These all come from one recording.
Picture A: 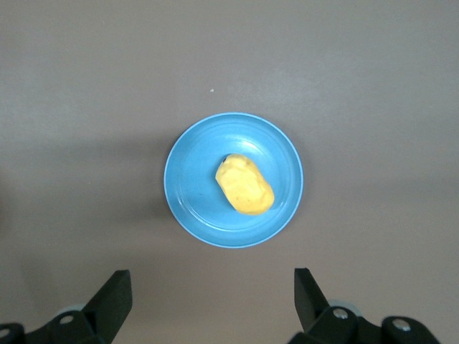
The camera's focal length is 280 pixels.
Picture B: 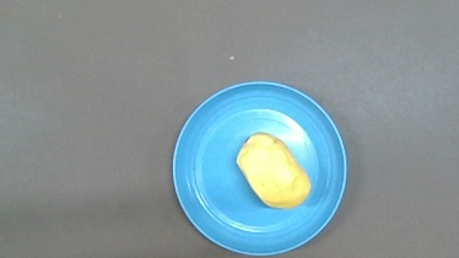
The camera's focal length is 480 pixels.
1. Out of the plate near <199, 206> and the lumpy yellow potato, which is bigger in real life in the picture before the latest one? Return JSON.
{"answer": "plate"}
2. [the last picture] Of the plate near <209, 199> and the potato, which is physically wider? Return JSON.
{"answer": "plate"}
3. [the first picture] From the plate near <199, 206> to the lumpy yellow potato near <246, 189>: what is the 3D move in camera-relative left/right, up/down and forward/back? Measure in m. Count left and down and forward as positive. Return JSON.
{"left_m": -0.066, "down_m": -0.028, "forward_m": -0.057}
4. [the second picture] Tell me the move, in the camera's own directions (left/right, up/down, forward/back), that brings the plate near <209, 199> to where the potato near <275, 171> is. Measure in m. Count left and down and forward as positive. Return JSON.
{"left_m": -0.077, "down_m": -0.033, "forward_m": -0.054}
